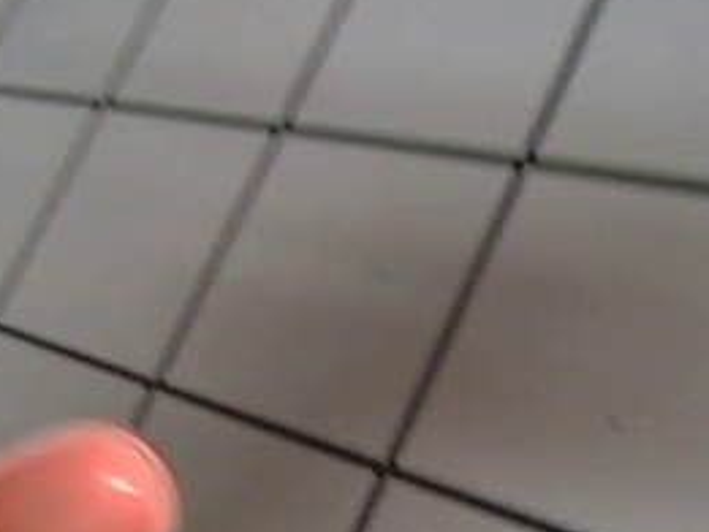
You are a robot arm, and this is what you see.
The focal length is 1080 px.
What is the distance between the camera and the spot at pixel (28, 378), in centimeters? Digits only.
39.5

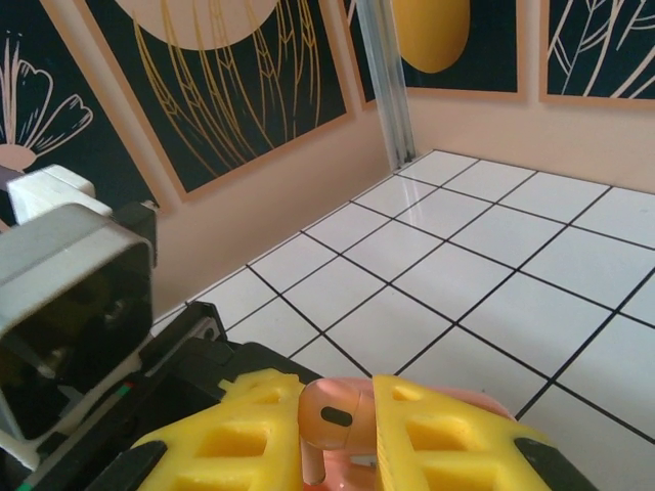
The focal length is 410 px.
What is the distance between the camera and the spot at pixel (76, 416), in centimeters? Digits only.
12.1

